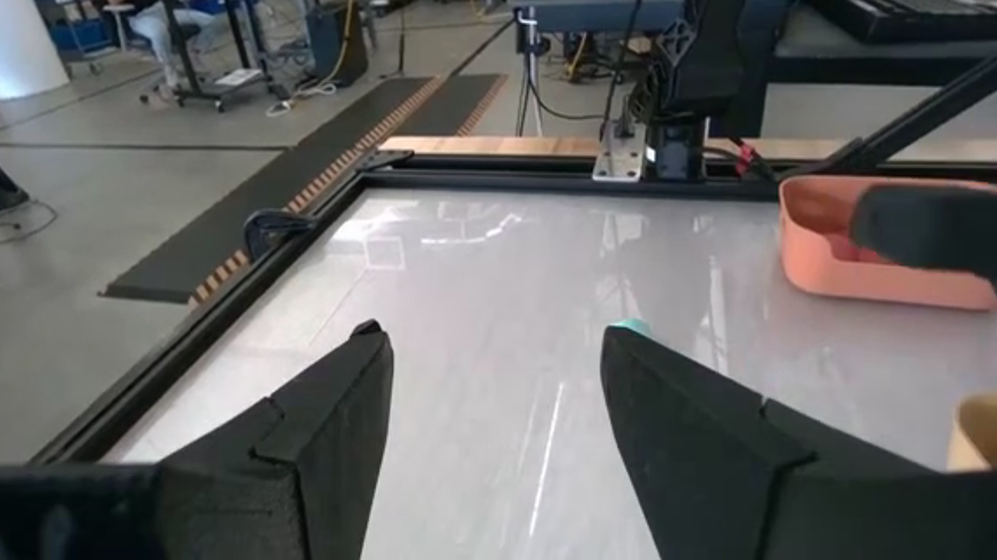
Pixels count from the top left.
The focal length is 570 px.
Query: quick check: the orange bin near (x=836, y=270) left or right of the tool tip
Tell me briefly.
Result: To center on the orange bin near (x=836, y=270), the arm must translate right.
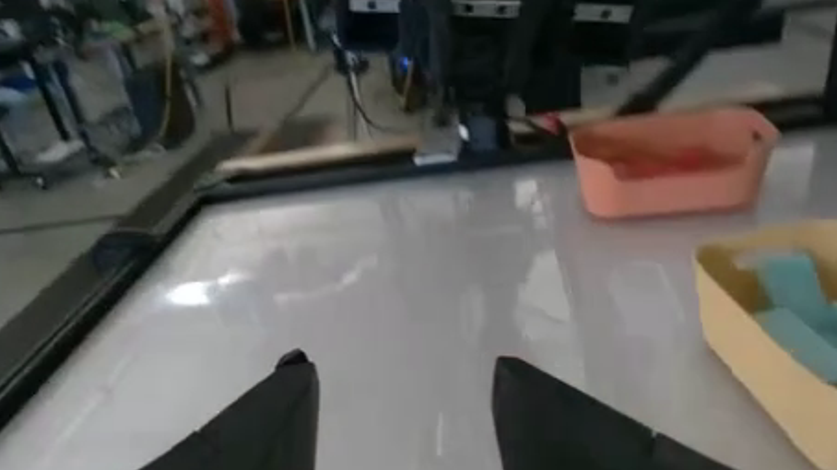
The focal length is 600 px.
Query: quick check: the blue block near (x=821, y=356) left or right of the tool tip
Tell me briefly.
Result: To center on the blue block near (x=821, y=356), the arm must translate right.
